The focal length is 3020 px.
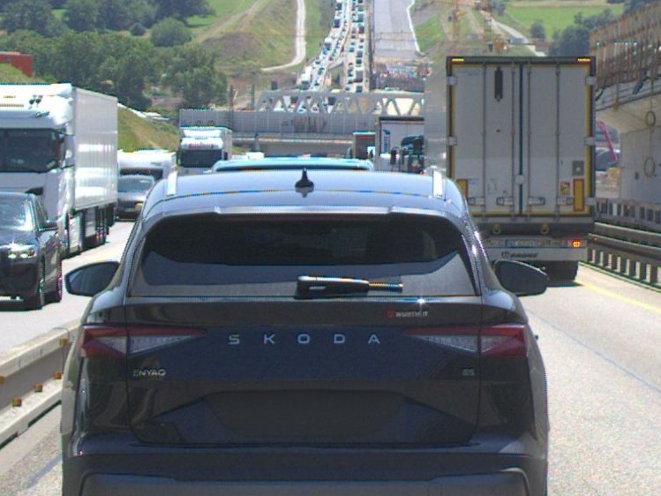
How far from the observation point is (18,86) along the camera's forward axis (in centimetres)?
7036

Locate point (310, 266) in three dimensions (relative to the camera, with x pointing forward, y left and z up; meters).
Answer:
(10.54, 0.07, -0.07)

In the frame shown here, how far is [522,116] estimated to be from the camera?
52459mm

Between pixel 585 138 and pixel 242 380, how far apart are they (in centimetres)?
4244

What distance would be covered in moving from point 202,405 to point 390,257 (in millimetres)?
833

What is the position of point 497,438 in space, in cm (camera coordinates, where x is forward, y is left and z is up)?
(1047, -58, -65)

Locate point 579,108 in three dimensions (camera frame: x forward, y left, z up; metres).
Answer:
(52.46, -4.33, 2.41)

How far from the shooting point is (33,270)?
134ft

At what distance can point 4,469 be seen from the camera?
16.8 m

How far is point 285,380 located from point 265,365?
9cm

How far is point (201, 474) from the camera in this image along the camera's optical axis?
10.4 m

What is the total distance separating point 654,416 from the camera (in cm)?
2064

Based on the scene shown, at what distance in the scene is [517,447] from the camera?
10.4 meters

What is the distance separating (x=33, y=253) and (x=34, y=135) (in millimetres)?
29682

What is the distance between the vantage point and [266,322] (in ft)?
33.8

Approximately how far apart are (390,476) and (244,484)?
0.50 m

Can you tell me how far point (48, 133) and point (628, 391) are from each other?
48249 millimetres

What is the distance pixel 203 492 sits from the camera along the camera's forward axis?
10.3m
